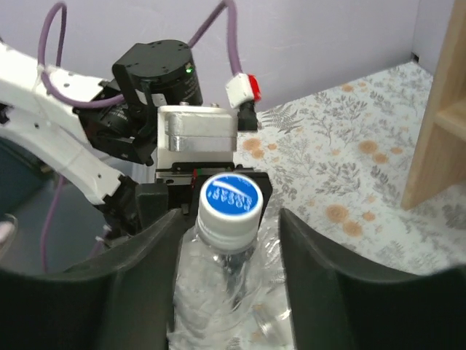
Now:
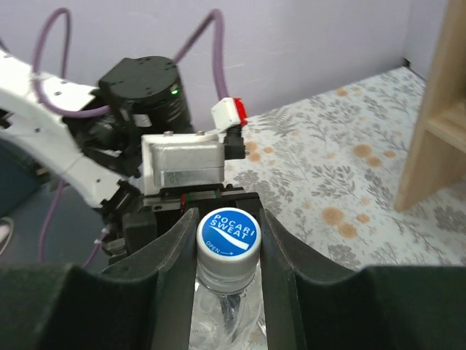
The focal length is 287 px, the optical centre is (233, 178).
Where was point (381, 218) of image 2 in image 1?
[387, 216]
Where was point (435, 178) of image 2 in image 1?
[444, 175]
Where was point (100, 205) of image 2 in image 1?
[102, 202]
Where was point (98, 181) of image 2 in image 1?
[99, 176]
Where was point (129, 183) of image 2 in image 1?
[131, 178]
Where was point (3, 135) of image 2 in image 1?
[2, 129]
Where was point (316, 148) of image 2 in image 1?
[320, 144]
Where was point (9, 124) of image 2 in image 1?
[7, 120]
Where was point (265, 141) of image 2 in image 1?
[269, 138]
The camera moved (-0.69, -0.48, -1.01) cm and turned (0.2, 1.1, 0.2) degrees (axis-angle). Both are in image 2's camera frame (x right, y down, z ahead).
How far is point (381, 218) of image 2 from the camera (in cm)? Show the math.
Match in image 1: (387, 216)
Lens distortion: small
With the camera's turn undone = (387, 216) rotated by (-0.2, -1.1, -0.2) degrees = (380, 216)
Shift in y = 216 - 218 = -2 px, too small to triangulate
Estimated depth ~ 51.5 cm
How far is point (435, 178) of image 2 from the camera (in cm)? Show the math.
Match in image 1: (444, 175)
Lens distortion: small
With the camera's turn undone = (444, 175) rotated by (-0.2, -1.1, -0.2) degrees = (436, 175)
Shift in y = 175 - 178 = -3 px, too small to triangulate
Estimated depth ~ 47.9 cm
